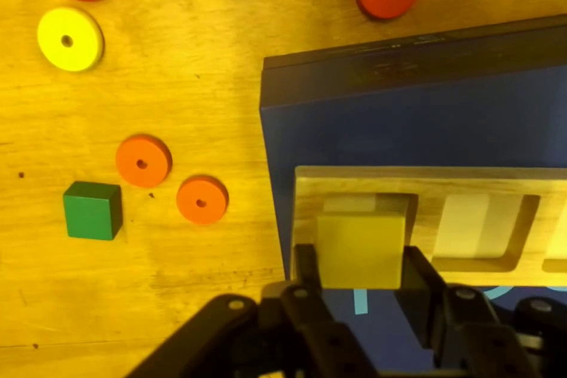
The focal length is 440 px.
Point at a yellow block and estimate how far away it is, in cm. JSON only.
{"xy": [361, 250], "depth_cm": 15.6}
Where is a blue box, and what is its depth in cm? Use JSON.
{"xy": [432, 126], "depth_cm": 17.7}
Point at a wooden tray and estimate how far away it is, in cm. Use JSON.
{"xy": [373, 174], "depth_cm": 17.7}
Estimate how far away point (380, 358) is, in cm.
24.1
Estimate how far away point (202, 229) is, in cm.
33.7
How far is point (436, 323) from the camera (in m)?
0.133
